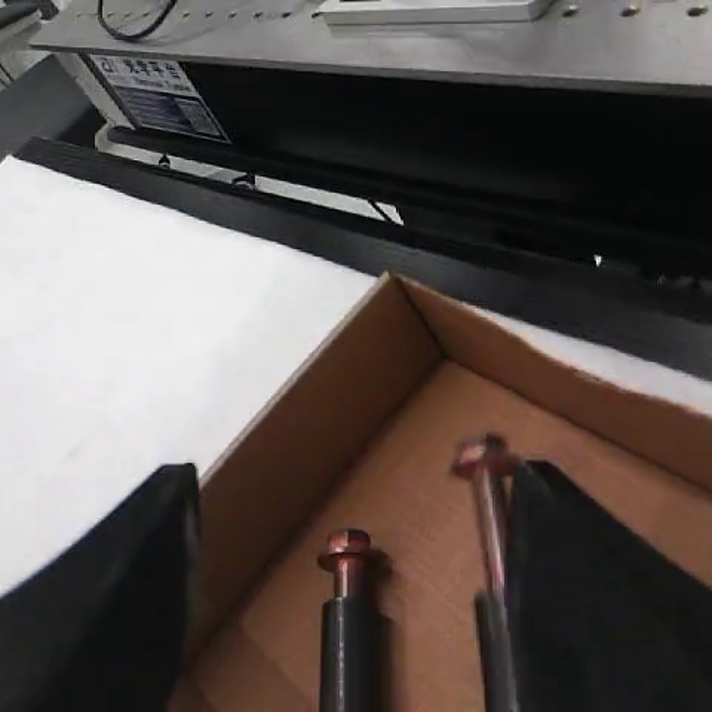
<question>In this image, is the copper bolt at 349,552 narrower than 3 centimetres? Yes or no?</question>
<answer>yes</answer>
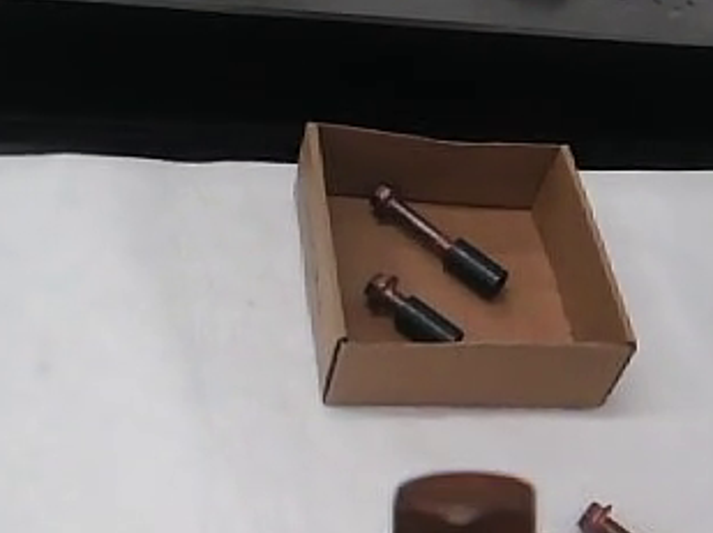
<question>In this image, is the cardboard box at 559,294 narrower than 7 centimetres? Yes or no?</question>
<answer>no</answer>
